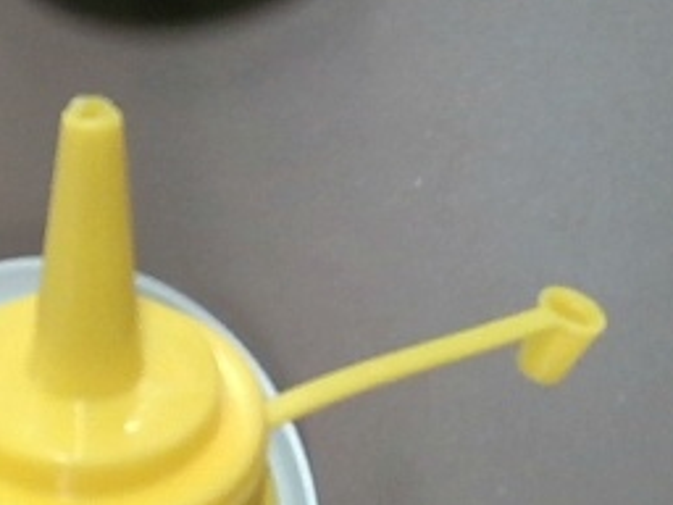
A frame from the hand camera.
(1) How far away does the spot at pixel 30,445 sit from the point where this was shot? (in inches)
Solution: 3.8 in
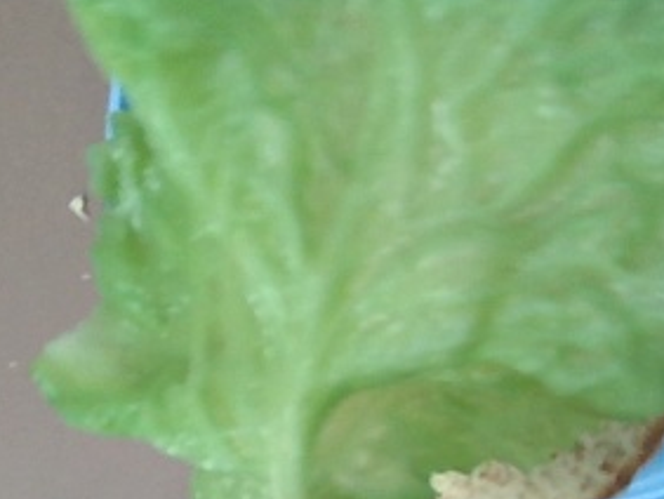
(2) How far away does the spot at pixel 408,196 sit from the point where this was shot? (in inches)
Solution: 5.6 in
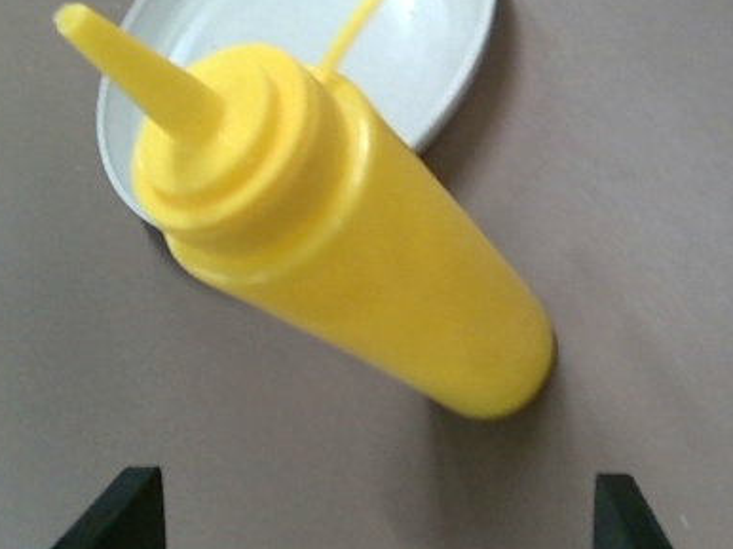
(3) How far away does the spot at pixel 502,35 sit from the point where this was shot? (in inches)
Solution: 11.7 in
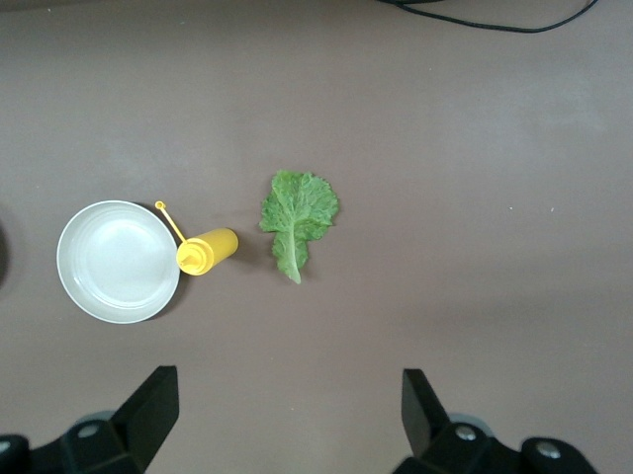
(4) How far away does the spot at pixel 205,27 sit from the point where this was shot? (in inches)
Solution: 22.8 in
